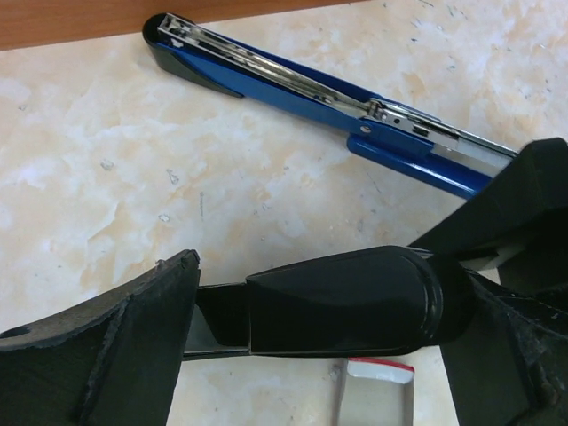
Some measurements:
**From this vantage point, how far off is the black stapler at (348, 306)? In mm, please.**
About 105 mm.

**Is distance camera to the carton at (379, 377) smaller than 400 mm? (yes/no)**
Yes.

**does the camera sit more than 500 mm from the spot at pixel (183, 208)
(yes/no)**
No.

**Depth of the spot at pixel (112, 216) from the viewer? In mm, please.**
About 223 mm.

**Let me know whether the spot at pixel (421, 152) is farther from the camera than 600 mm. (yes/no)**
No.

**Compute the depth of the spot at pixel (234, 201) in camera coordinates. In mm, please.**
About 231 mm.

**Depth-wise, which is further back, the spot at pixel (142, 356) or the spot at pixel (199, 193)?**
The spot at pixel (199, 193).

